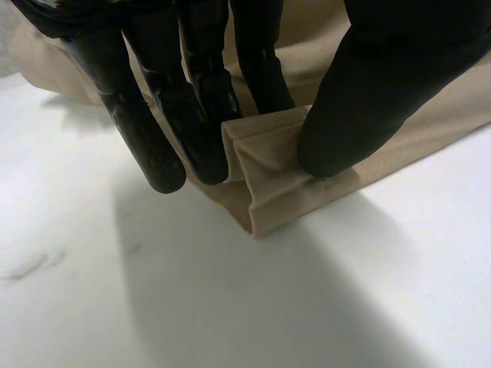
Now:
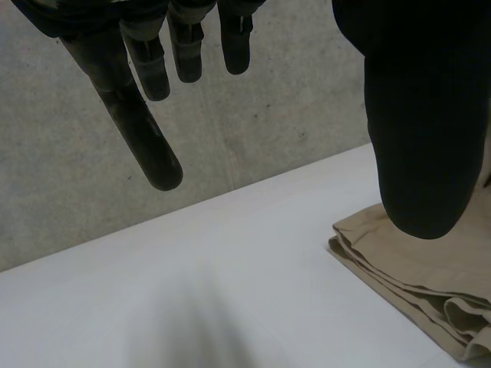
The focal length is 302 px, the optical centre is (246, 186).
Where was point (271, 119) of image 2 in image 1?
out of view
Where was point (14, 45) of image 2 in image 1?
out of view
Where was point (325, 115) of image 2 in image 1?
out of view
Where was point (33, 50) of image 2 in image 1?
out of view
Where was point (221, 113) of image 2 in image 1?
out of view
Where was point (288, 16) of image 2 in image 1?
out of view
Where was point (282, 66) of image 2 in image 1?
out of view
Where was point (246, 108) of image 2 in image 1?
out of view
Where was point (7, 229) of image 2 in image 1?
out of view
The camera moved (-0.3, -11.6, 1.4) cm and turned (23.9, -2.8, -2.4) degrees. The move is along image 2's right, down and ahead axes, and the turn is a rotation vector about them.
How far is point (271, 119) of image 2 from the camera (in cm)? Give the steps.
Match in image 1: out of view, so can't triangulate
Estimated depth ≈ 71.8 cm
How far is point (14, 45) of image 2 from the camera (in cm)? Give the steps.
Match in image 1: out of view, so can't triangulate
Estimated depth ≈ 51.8 cm
